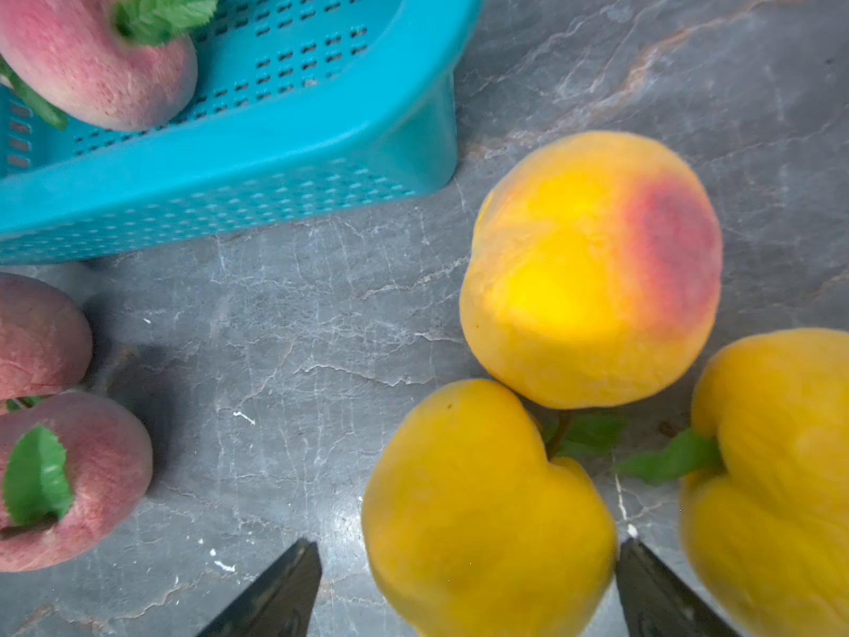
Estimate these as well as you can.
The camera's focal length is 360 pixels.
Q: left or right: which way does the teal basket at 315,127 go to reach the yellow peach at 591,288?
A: right
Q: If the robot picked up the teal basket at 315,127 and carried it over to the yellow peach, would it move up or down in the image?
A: down
